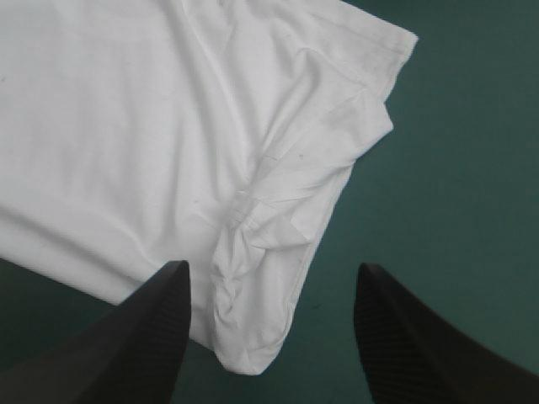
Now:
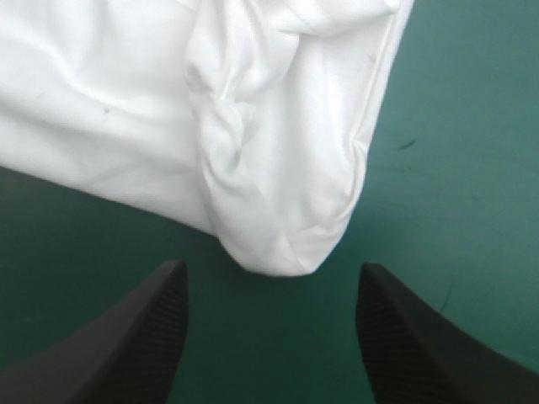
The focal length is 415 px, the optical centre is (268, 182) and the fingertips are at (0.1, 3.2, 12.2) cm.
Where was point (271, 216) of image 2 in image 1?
[241, 340]
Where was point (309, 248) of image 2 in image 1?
[259, 360]
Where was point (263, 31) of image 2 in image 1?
[248, 248]
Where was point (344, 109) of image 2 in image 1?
[284, 285]
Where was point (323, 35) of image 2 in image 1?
[276, 250]
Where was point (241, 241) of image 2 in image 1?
[225, 350]
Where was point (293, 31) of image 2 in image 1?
[262, 247]
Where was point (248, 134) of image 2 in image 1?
[235, 295]
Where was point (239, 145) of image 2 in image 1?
[232, 301]
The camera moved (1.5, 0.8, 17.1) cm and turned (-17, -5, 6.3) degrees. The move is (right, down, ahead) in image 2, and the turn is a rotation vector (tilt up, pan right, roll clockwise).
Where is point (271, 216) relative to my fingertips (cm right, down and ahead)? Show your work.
In image 1: (241, 340)
Lens distortion: small
Without the rotation = (241, 340) rotated by (17, 5, -6.3) degrees = (288, 210)
Shift in x = 288 − 271 = 17 px
Pixels from centre = 288 − 268 = 20 px
Depth = (focal length × move right − pixels from centre × move ahead) ÷ shift = (415 × 1.5 − 20 × 17.1) ÷ 17 = (622.5 − 342) ÷ 17 = 280.5 ÷ 17 = 16.5 cm
Right of the camera = (x − centre x) × depth ÷ focal length = (271 − 268) × 16.5 ÷ 415 = 0.1 cm
Down from the camera = (y − centre y) × depth ÷ focal length = (216 − 182) × 16.5 ÷ 415 = 1.4 cm
From the fingertips = (right, down, depth) − fingertips = (0.1, 1.4, 16.5) − (0.1, 3.2, 12.2) = (0.0, -1.8, 4.3) cm
Between the fingers? no
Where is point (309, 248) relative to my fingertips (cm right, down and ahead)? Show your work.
In image 1: (259, 360)
Lens distortion: small, but the point shifts too little to triangulate reliably
Estimated depth ≈ 16.8 cm
Right of the camera = (x − centre x) × depth ÷ focal length = (309 − 268) × 16.8 ÷ 415 = 1.7 cm
Down from the camera = (y − centre y) × depth ÷ focal length = (248 − 182) × 16.8 ÷ 415 = 2.7 cm
From the fingertips = (right, down, depth) − fingertips = (1.7, 2.7, 16.8) − (0.1, 3.2, 12.2) = (1.6, -0.5, 4.6) cm
Between the fingers? no
